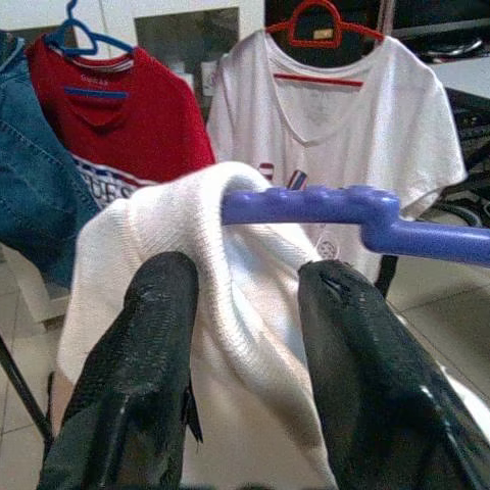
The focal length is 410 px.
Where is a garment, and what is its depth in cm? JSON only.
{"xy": [385, 135], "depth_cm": 61.8}
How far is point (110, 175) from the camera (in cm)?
61.3
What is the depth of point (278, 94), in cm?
67.7
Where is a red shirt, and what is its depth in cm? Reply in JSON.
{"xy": [146, 138], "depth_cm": 53.5}
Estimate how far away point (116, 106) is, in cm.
54.1
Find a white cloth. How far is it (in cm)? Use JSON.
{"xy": [239, 361], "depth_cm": 9.7}
